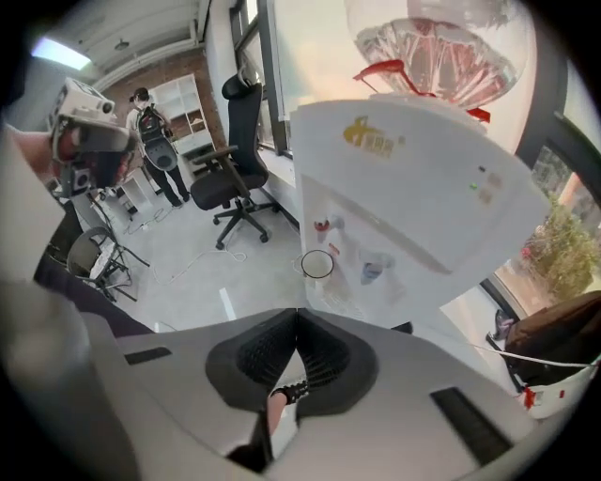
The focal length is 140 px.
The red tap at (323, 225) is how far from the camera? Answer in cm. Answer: 23.3 cm
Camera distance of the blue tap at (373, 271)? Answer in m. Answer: 0.175 m
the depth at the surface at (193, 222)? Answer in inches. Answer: 55.6 in
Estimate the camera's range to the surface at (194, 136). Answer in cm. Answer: 201.6 cm
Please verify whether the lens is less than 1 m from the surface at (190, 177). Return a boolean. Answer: False
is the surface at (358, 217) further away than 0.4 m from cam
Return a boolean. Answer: False
